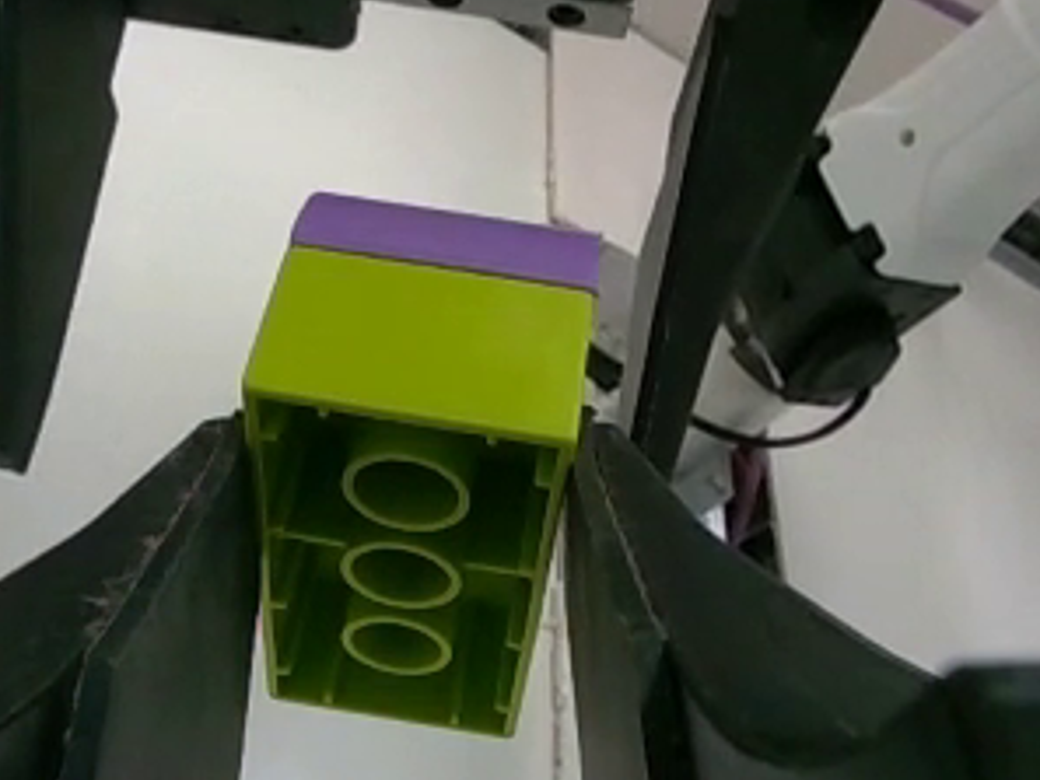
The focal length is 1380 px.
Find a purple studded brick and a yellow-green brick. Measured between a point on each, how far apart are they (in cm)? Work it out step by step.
Purple studded brick: at (337, 225), depth ~ 14.2 cm
Yellow-green brick: at (407, 393), depth ~ 12.8 cm
Difference across the image ~ 1.8 cm
Depth difference = 14.2 - 12.8 = 1.4 cm
Distance = sqrt(difference across the image**2 + depth difference**2) = sqrt(1.8**2 + 1.4**2) = 2.3 cm
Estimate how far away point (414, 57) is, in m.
0.694
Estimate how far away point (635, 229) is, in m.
0.718
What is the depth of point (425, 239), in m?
0.141
